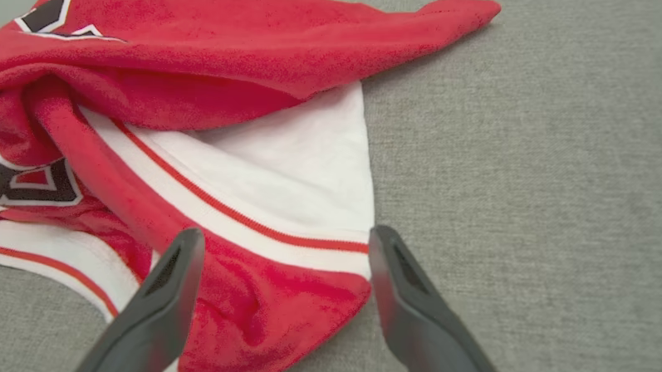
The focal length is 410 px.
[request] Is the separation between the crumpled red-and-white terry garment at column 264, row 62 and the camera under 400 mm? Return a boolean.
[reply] True
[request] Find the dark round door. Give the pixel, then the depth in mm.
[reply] The camera can't see the dark round door from here.
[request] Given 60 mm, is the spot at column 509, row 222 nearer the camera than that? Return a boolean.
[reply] False
